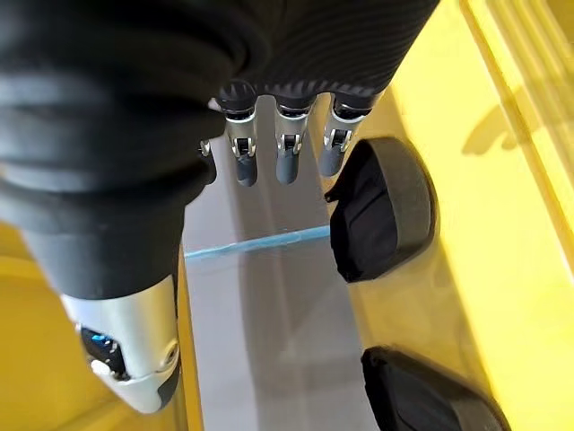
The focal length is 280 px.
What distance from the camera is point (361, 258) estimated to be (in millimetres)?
390

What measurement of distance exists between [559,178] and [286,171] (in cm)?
16.7

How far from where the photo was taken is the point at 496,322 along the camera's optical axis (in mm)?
227

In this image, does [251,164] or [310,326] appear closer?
[251,164]

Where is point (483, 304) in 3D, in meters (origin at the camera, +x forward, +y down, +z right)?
(0.237, 0.063, 0.175)

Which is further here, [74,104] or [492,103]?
[492,103]

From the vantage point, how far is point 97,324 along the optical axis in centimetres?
6.6

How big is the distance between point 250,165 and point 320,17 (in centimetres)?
12.7

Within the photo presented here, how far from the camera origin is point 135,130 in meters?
0.048

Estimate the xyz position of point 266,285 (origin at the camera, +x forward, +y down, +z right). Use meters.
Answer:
(0.664, 0.131, -0.016)

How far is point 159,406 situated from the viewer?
87mm

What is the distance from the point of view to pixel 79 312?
0.064 m

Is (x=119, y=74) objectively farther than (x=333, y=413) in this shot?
No

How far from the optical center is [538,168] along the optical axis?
0.586ft

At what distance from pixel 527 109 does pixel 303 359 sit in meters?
0.568

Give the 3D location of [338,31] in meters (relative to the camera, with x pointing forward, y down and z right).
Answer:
(0.071, -0.050, 0.016)

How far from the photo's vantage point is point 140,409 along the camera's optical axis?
8.6 cm

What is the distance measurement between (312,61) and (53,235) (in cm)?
7.7

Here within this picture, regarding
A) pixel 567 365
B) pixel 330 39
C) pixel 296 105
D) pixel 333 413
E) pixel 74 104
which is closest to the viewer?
pixel 74 104

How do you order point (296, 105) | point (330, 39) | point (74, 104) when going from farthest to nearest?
point (296, 105) > point (330, 39) > point (74, 104)

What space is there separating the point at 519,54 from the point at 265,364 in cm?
62.5

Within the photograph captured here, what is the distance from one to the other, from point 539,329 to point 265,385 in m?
0.533

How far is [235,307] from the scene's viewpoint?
0.662 metres
